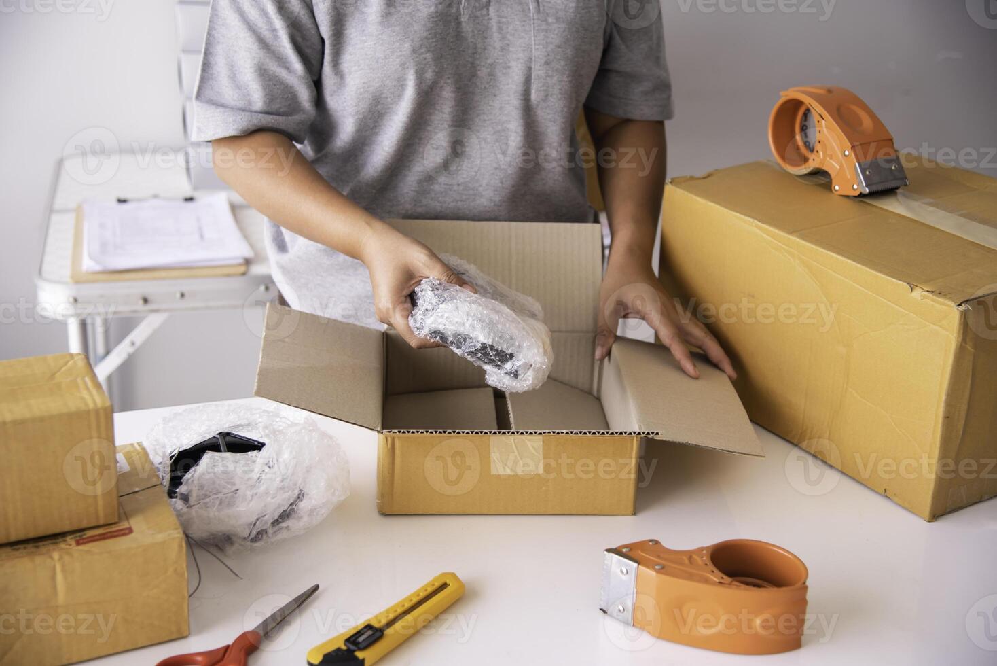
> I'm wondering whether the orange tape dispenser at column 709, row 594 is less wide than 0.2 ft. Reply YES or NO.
NO
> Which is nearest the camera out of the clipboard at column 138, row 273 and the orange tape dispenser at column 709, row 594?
orange tape dispenser
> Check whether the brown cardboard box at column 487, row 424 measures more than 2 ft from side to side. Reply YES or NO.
NO
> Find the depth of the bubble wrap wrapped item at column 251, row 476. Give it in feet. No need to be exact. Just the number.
4
